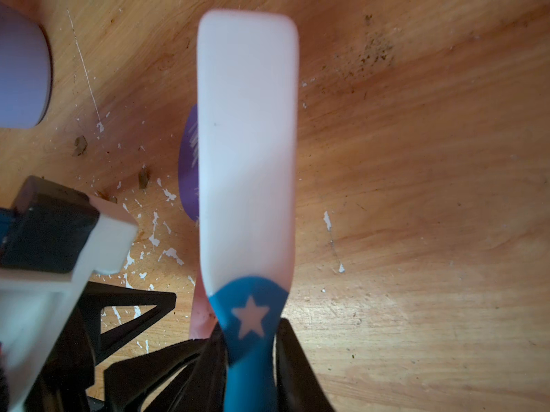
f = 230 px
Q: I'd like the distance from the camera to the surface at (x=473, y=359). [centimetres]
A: 14.8 cm
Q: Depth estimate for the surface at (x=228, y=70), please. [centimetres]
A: 6.1 cm
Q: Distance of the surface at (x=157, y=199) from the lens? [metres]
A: 0.243 m
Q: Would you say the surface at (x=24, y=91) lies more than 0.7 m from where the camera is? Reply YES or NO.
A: NO
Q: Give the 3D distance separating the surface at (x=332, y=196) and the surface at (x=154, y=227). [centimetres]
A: 19.5 cm
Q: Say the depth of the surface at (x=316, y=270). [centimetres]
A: 18.0 cm
